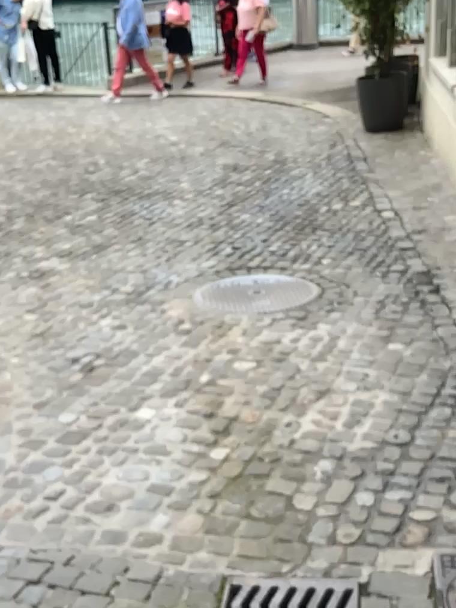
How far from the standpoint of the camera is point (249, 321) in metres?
4.68

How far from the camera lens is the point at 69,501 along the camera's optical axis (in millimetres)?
3224

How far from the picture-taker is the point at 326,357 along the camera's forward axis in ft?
14.1

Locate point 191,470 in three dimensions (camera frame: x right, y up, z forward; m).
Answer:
(-0.13, -0.59, 3.40)

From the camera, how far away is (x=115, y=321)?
4.75 m

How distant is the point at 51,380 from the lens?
418 cm

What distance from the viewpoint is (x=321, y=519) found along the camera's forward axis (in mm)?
3086

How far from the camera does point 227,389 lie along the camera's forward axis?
4.02m

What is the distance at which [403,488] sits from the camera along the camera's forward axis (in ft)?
10.7

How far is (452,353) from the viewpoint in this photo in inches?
170
